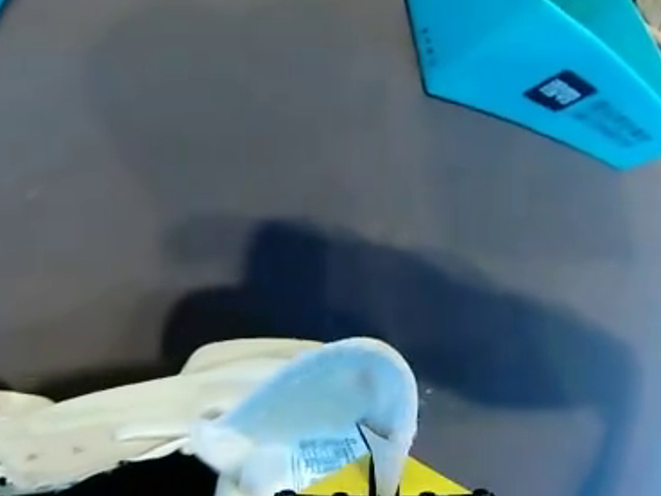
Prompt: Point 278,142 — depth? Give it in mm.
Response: 247mm

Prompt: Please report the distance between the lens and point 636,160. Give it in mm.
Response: 388mm

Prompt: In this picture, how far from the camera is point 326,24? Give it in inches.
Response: 11.3in

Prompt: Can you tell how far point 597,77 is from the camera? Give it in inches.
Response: 9.7in

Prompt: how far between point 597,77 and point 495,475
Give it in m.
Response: 0.358m

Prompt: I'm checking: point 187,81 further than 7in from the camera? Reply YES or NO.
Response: YES

